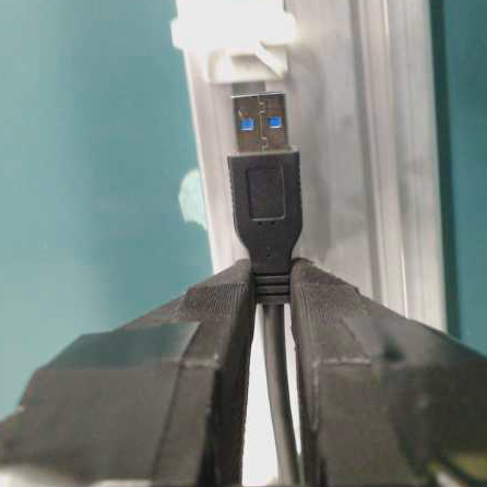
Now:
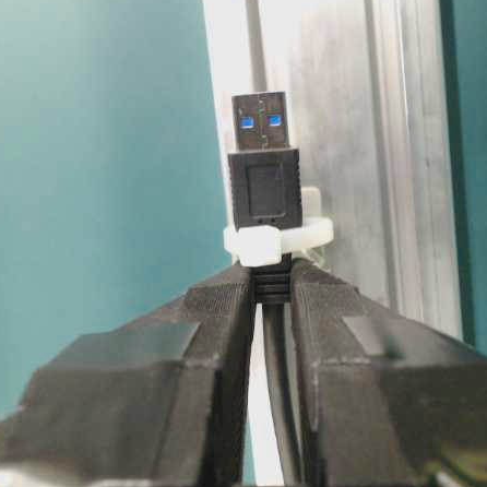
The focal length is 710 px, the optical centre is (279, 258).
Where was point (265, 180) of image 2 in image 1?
moved
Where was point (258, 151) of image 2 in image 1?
moved
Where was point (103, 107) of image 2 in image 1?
out of view
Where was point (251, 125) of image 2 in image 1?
moved
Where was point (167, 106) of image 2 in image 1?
out of view
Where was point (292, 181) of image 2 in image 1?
on the gripper
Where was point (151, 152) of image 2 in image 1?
out of view
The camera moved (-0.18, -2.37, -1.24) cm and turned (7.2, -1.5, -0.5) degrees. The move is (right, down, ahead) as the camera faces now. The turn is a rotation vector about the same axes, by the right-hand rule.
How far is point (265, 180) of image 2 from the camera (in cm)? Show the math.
Same point in image 1: it moved, so can't triangulate
Depth by eye ≈ 15.4 cm
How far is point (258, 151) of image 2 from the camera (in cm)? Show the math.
Same point in image 1: it moved, so can't triangulate
Depth by eye ≈ 15.4 cm
